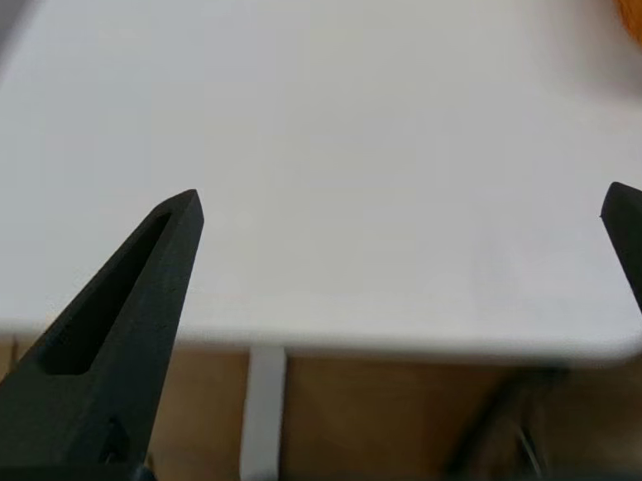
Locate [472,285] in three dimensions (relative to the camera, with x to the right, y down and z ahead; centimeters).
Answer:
(8.7, 2.6, 29.8)

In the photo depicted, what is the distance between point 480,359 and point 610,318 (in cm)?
7.8

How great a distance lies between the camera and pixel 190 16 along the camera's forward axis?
409 mm

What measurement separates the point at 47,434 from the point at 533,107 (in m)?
0.376

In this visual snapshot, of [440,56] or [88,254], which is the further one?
[440,56]

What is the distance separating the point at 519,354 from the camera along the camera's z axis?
0.285m

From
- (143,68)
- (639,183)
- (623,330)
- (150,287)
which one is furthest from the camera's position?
(143,68)

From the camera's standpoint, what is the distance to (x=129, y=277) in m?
0.097

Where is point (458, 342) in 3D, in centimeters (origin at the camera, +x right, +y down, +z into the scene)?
(7.4, 5.5, 28.2)

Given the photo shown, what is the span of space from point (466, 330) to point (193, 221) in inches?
8.07

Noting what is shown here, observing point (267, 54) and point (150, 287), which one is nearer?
point (150, 287)

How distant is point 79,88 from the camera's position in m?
0.369

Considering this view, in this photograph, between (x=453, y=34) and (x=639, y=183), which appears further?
(x=453, y=34)

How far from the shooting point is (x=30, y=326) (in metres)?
0.288

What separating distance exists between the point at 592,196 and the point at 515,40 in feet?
0.504

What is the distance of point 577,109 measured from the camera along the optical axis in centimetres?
37.1

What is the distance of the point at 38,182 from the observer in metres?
0.330

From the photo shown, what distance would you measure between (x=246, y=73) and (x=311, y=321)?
193mm

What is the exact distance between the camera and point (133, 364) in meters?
0.085

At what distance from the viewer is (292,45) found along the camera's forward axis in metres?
0.397

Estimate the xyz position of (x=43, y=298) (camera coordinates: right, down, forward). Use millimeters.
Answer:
(-144, 30, 293)

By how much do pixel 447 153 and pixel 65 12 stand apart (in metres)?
0.299

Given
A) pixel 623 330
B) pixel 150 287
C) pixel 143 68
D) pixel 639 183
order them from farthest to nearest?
pixel 143 68 → pixel 639 183 → pixel 623 330 → pixel 150 287
